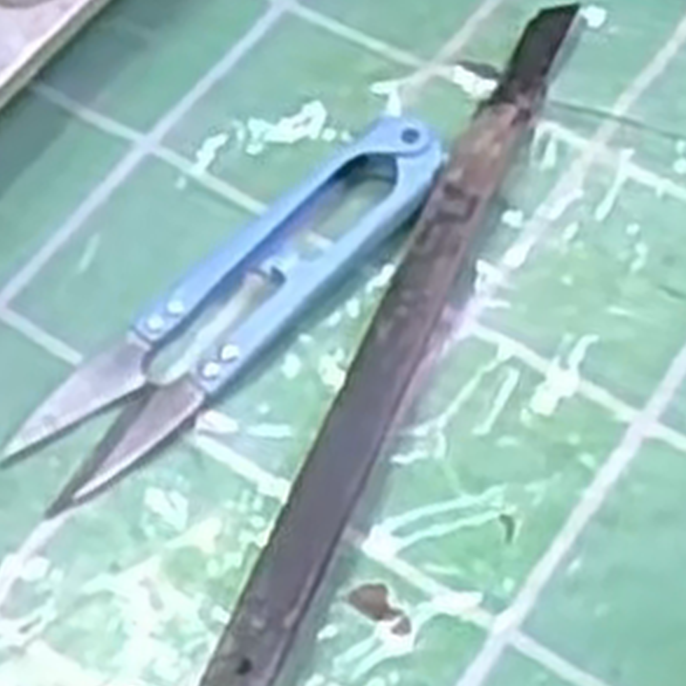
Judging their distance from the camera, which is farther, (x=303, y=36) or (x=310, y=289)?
(x=303, y=36)

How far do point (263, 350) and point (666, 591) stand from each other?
0.276 ft

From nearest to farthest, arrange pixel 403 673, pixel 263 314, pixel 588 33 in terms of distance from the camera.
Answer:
pixel 403 673 → pixel 263 314 → pixel 588 33

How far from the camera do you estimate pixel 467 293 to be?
0.332m

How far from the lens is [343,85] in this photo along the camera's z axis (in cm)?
35.9

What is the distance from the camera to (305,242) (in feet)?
1.122

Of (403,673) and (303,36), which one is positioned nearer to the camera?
(403,673)

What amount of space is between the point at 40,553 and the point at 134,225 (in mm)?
72

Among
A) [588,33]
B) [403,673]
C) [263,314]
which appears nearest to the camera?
[403,673]

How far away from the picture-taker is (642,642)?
29.5 cm

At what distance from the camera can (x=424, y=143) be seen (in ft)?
1.115

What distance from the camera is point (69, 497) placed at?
12.31 inches

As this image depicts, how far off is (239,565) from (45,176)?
9.7 cm

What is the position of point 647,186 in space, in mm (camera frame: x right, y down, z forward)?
(60, -31, 343)

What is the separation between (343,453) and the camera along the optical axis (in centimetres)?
30.8

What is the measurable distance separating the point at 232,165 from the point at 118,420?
62 millimetres

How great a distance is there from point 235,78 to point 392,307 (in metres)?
0.070

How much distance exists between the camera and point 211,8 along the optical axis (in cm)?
37.4

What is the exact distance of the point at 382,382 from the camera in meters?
0.315

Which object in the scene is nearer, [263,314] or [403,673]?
[403,673]

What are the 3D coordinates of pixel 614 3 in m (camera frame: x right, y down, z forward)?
(0.058, -0.073, 0.368)

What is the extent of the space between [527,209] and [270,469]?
74 millimetres

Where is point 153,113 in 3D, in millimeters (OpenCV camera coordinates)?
(-40, -48, 357)
